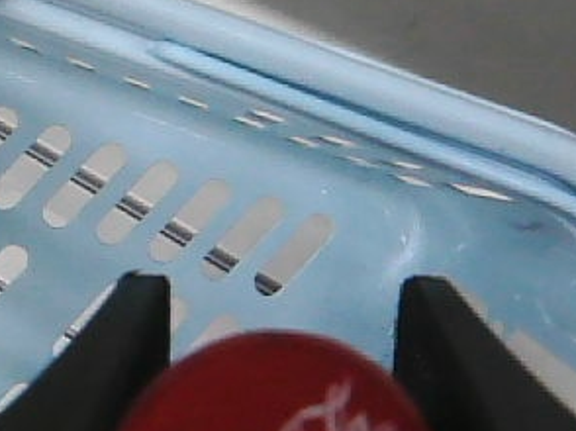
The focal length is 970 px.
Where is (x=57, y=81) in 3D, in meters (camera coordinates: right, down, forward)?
(-0.083, -0.049, 0.348)

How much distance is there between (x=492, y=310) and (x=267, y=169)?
102 mm

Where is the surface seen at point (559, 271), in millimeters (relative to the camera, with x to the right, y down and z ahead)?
(56, 11, 204)

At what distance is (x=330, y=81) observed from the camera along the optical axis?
0.540 ft

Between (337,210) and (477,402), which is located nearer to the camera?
(477,402)

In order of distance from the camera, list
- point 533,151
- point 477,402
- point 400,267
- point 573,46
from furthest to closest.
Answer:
point 573,46
point 400,267
point 533,151
point 477,402

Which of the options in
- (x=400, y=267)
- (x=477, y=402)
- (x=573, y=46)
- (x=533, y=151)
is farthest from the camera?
(x=573, y=46)

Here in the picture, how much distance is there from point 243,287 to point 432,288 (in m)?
0.221

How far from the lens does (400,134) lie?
167mm

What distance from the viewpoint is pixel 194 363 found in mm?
94

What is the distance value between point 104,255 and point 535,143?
8.25 inches

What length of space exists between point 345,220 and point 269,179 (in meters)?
0.030

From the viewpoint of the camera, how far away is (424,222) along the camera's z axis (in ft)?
1.079

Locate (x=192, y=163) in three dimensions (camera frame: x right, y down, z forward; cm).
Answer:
(-3.3, -1.8, 33.9)

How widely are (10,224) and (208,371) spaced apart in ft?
0.892

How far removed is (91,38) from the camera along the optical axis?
0.176 meters

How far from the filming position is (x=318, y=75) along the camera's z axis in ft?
0.539

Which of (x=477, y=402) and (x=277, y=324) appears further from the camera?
(x=277, y=324)

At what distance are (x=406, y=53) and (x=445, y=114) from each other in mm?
372

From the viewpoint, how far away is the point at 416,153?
0.561ft

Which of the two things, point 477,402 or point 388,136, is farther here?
point 388,136

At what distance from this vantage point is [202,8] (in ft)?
0.555

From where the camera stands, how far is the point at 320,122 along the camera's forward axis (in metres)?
0.172
